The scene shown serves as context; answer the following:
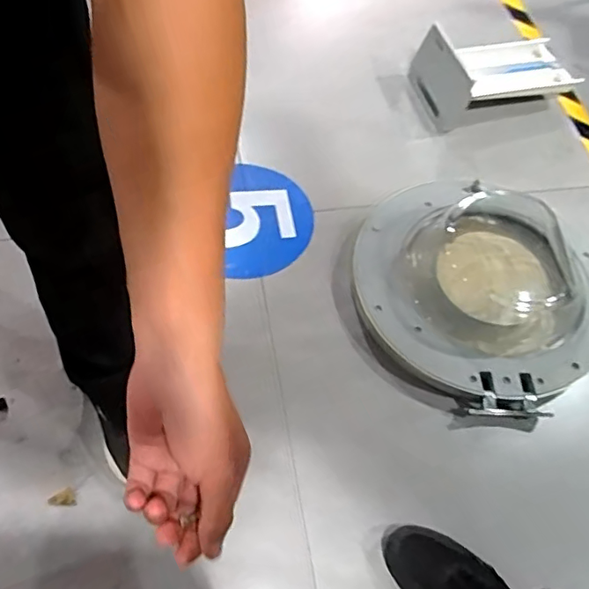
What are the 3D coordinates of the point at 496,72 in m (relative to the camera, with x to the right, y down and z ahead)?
(0.428, -0.474, 1.276)

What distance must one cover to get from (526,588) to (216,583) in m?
0.405

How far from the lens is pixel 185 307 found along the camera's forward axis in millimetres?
293

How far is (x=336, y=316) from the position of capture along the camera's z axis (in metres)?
1.005

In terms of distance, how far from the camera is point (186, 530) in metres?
0.323

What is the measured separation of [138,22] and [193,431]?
0.206 meters

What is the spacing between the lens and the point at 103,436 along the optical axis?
826 mm

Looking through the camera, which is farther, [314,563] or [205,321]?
[314,563]

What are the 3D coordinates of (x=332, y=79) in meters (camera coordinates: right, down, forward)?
(0.083, -0.507, 1.354)

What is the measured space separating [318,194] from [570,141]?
501 millimetres

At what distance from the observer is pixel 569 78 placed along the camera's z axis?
1.156 m

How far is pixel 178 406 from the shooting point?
0.298 m

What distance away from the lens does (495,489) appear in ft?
2.749

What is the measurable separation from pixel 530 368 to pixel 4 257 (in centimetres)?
92.8

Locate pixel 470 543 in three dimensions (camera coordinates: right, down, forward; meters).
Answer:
(0.243, 0.349, 0.787)

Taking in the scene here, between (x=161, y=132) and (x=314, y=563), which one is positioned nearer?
(x=161, y=132)

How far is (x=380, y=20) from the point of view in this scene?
1.384 m

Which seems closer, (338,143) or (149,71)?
(149,71)

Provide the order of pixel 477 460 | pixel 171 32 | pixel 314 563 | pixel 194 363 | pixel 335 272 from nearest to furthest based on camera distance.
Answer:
pixel 171 32
pixel 194 363
pixel 314 563
pixel 477 460
pixel 335 272

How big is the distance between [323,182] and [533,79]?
18.15 inches

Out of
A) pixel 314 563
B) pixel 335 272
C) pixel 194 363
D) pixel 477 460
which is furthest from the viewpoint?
pixel 335 272

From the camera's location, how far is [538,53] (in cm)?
121.0

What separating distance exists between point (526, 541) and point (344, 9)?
1.237m
